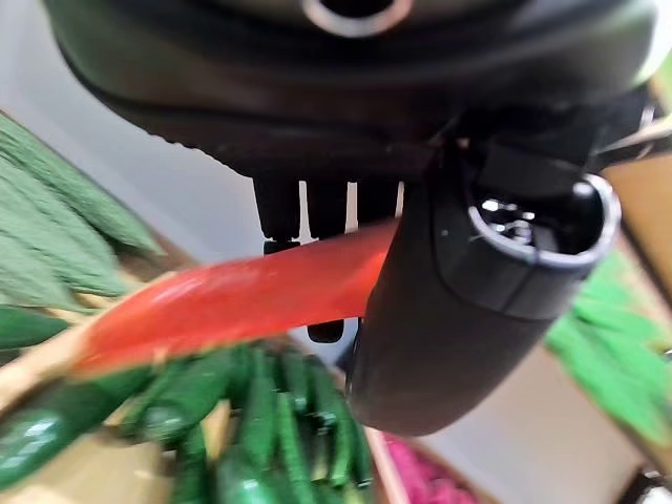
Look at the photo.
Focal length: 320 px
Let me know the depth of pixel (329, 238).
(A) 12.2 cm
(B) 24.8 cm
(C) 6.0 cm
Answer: (A) 12.2 cm
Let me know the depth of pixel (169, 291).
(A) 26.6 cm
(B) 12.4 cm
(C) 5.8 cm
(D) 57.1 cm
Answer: (B) 12.4 cm
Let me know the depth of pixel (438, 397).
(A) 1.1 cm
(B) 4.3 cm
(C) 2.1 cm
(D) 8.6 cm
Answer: (D) 8.6 cm
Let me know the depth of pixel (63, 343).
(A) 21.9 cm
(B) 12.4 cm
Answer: (A) 21.9 cm
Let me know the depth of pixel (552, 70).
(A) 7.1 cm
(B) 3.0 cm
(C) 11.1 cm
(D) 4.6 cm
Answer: (D) 4.6 cm
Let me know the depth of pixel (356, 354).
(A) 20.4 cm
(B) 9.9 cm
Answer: (B) 9.9 cm
